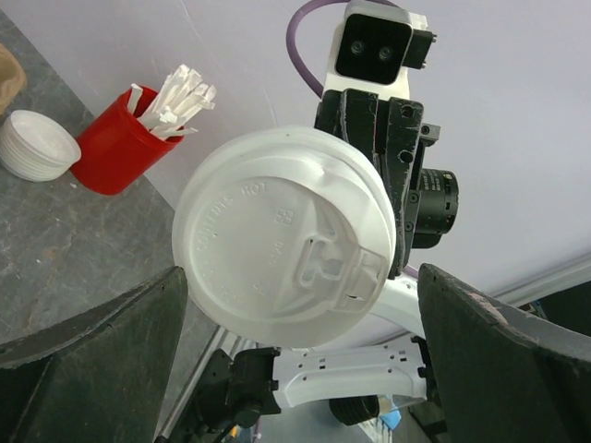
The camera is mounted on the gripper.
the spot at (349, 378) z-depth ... 50.3 cm
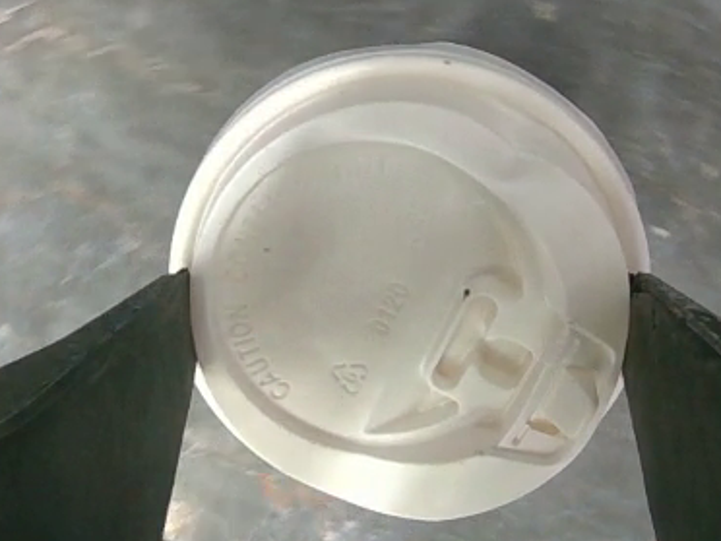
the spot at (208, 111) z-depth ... 25.6 cm
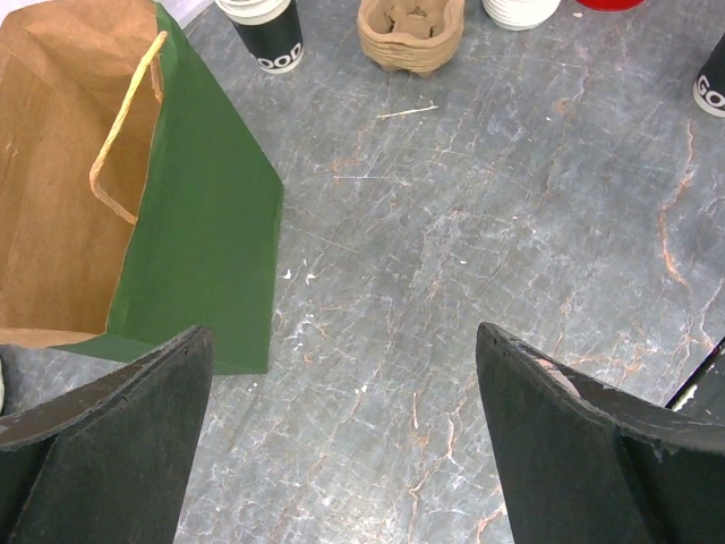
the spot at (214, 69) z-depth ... 60.9 cm
